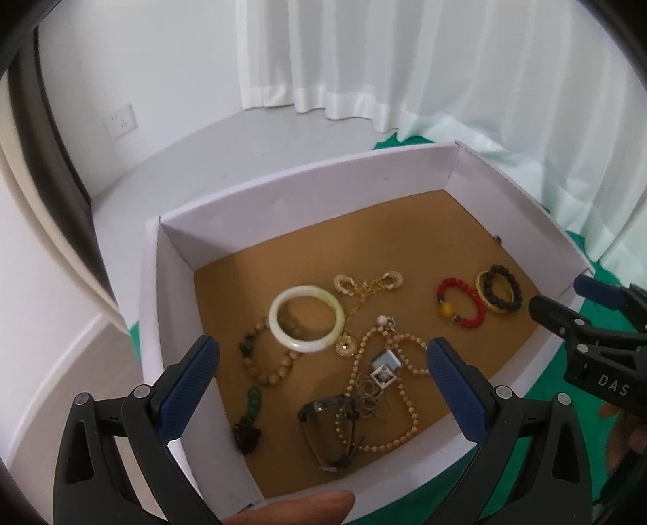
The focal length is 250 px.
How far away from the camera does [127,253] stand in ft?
1.121

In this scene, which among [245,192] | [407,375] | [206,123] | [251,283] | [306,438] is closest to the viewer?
[306,438]

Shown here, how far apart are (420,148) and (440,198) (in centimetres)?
11.4

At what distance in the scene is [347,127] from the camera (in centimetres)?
61.3

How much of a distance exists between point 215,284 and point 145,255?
107 mm

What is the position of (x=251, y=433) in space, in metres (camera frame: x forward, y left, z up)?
(0.182, 0.063, -0.151)

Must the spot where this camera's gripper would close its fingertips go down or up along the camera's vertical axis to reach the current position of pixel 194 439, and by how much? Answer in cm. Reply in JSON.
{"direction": "down", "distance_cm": 8.1}

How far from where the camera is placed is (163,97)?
0.502 meters

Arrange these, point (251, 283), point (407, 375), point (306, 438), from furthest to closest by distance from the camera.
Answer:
point (251, 283) > point (407, 375) > point (306, 438)

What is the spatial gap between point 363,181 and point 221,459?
0.352 m

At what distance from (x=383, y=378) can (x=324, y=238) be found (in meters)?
0.194

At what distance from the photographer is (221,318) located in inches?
10.44

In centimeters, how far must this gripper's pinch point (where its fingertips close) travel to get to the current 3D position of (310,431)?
12.9

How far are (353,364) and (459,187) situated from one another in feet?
1.147

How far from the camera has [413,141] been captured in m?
0.536

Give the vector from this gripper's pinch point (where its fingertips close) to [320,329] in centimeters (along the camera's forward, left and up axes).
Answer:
(12.7, 0.1, -3.1)

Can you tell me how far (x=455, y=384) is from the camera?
0.075 metres

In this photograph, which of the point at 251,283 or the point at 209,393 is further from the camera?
the point at 251,283

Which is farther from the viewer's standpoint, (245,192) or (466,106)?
(466,106)

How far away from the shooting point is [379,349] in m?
0.242

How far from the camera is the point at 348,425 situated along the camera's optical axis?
19.4cm

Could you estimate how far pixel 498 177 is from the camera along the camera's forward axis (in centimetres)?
29.2

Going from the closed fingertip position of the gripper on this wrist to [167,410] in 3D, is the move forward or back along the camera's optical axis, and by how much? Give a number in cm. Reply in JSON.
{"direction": "back", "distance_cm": 7.2}

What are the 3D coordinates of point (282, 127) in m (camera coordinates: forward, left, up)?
(0.615, 0.111, 0.389)

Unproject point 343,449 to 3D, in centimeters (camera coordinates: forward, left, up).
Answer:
(18.1, -1.9, -16.4)

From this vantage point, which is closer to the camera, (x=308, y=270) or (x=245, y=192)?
(x=245, y=192)

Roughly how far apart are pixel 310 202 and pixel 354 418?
25.4 centimetres
